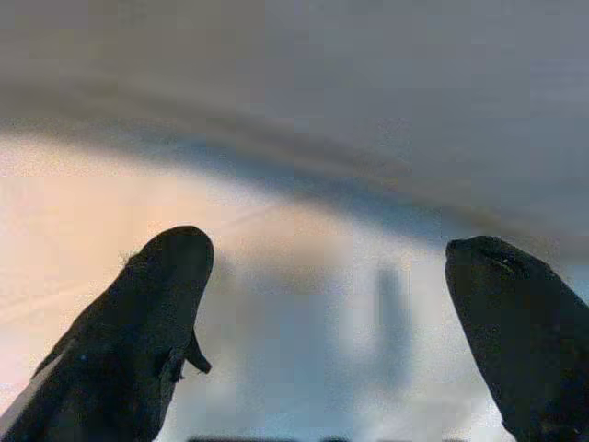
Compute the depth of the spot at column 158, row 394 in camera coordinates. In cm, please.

7 cm

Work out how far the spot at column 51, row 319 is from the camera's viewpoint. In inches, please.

6 in

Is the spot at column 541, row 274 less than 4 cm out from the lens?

no

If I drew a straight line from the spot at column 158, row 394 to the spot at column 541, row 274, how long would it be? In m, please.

0.08 m

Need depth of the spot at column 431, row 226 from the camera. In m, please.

0.18 m

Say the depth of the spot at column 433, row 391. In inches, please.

7 in

